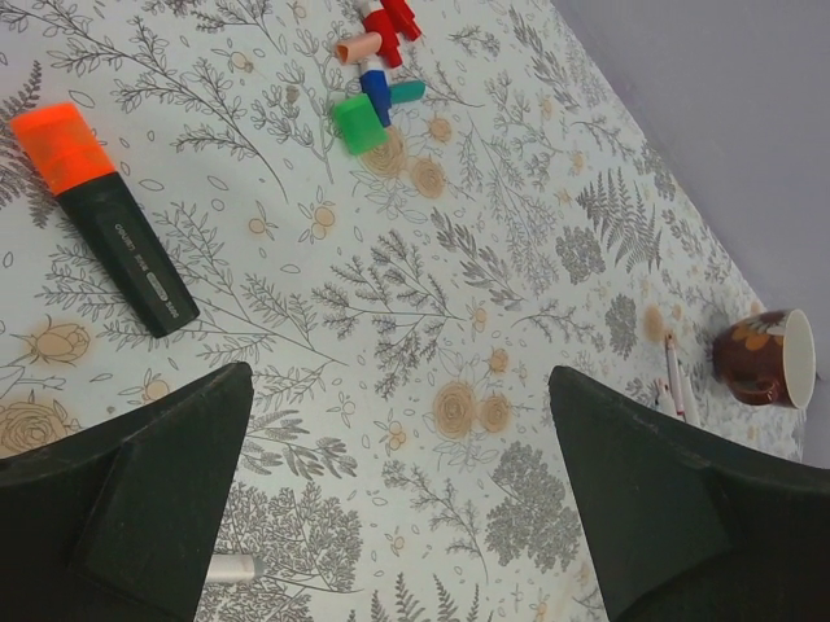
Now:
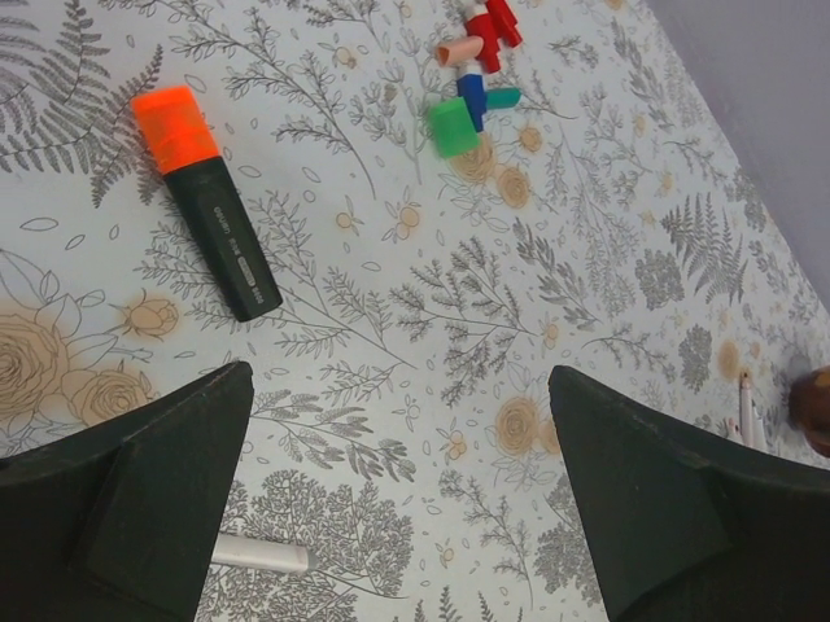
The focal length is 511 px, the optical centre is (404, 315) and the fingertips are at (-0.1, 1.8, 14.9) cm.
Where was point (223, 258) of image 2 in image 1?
[131, 275]
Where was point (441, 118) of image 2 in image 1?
[347, 116]
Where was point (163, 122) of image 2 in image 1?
[50, 142]
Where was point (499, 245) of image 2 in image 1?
[419, 236]
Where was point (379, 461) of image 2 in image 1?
[318, 461]
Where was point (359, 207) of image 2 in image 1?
[272, 212]
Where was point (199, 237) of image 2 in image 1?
[102, 257]
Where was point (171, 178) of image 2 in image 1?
[65, 198]
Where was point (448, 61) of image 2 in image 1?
[348, 59]
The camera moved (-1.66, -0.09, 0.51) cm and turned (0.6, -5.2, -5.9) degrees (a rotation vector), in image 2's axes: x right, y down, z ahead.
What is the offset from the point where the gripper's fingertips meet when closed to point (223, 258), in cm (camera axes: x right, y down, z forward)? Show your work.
In image 1: (131, 275)
Lens distortion: small, but the point shifts too little to triangulate reliably
Estimated depth: about 22.7 cm
Right of the camera = (x - centre x) * depth / focal length = (223 - 404) * 22.7 / 511 = -8.0 cm
Down from the camera = (y - centre y) * depth / focal length = (258 - 315) * 22.7 / 511 = -2.5 cm
From the fingertips = (right, down, depth) - fingertips = (-8.0, -2.5, 22.7) - (-0.1, 1.8, 14.9) = (-7.9, -4.3, 7.8) cm
Is that point where the fingertips would close? no
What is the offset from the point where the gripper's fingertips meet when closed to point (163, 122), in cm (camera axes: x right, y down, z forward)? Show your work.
In image 1: (50, 142)
Lens distortion: small, but the point shifts too little to triangulate reliably
Estimated depth: about 21.2 cm
Right of the camera = (x - centre x) * depth / focal length = (163 - 404) * 21.2 / 511 = -10.0 cm
Down from the camera = (y - centre y) * depth / focal length = (122 - 315) * 21.2 / 511 = -8.0 cm
From the fingertips = (right, down, depth) - fingertips = (-10.0, -8.0, 21.2) - (-0.1, 1.8, 14.9) = (-9.9, -9.8, 6.3) cm
Is that point where the fingertips would close? no
